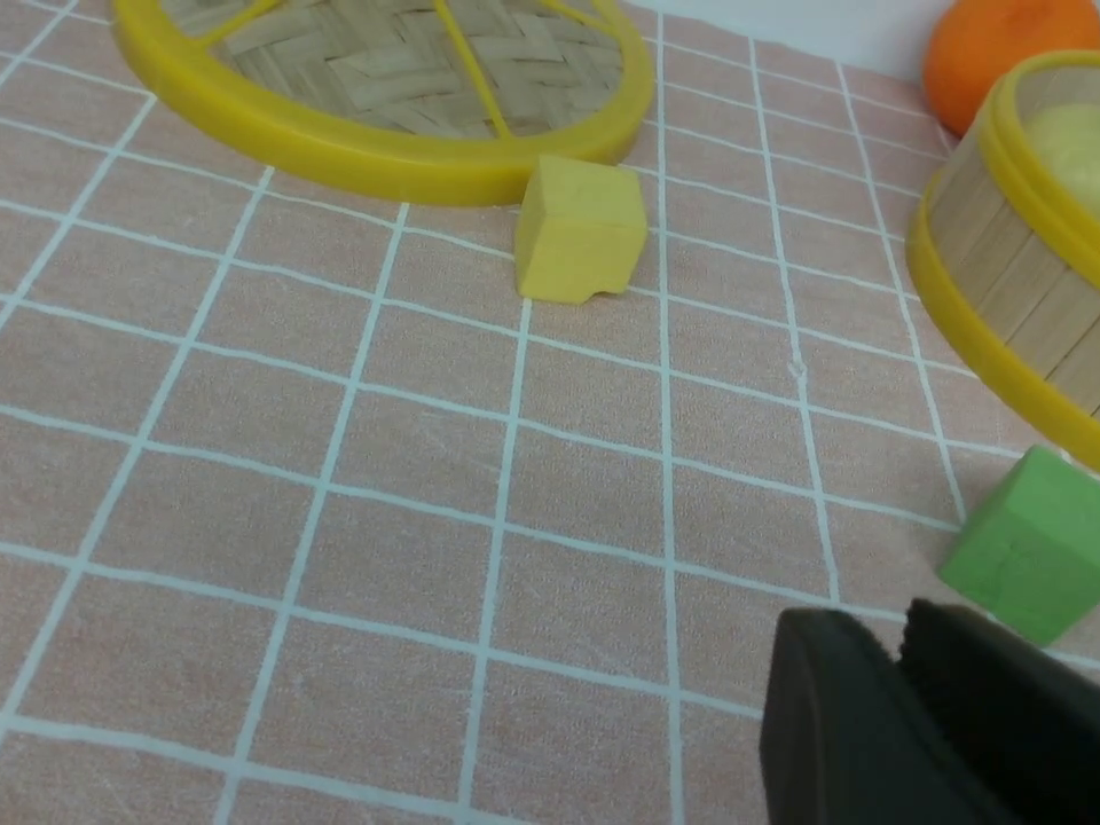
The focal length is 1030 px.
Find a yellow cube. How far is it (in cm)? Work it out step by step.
Position in the image: (582, 219)
Opposite edges: (569, 303), (593, 164)
Span in the image = sqrt((593 - 569)^2 + (303 - 164)^2) = 141 px
Physical span: about 4.6 cm
Depth = focal length * physical span / span in the image = 1030 * 4.6 / 141 = 33.6 cm
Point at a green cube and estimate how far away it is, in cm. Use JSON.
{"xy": [1036, 565], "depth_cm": 28.3}
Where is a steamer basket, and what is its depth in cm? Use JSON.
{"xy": [1066, 319], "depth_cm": 34.5}
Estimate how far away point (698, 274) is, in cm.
37.9
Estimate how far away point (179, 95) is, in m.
0.358
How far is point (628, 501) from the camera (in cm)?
29.3
